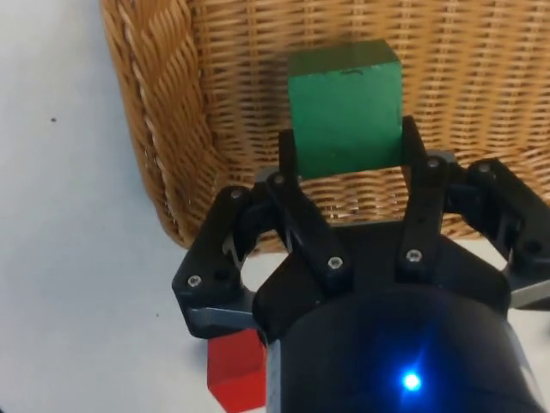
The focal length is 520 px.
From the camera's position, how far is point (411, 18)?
11.04 inches

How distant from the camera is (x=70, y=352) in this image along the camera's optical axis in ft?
1.48

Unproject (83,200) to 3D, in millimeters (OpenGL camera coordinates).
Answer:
(-130, 10, -353)

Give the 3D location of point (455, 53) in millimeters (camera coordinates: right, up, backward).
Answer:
(100, 91, -295)

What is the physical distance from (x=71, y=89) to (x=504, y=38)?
24.6cm

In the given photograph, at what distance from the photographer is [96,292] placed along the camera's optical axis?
1.341ft

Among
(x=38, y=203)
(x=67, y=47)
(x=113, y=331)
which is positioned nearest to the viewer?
(x=67, y=47)

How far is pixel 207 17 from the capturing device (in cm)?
27.0

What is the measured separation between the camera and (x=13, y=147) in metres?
0.32

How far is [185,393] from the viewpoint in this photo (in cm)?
50.8

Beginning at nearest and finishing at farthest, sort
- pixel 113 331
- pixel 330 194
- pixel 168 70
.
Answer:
pixel 168 70, pixel 330 194, pixel 113 331

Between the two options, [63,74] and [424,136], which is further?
[424,136]

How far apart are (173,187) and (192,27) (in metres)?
0.08

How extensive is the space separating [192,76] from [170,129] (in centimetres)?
3.4

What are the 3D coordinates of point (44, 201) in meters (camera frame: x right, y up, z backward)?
(-0.155, 0.009, -0.350)

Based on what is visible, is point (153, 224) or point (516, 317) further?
point (516, 317)

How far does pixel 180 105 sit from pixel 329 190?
4.15 inches

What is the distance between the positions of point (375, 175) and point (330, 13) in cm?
10.3

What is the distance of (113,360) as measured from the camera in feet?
1.52

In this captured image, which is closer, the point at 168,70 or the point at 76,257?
the point at 168,70

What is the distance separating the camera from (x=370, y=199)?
32.3cm

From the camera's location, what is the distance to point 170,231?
29.7 centimetres

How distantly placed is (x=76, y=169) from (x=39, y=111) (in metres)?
0.04
